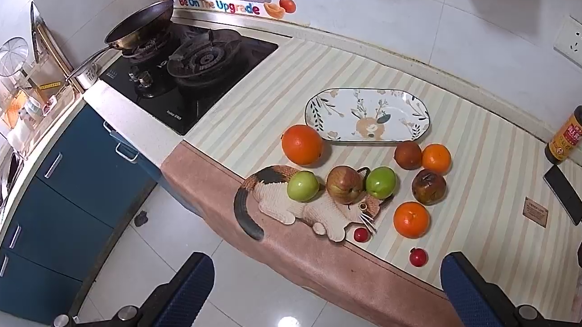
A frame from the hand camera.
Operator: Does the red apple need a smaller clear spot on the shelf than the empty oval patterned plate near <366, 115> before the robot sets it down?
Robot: Yes
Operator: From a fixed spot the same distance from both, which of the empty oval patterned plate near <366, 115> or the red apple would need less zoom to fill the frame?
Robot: The empty oval patterned plate
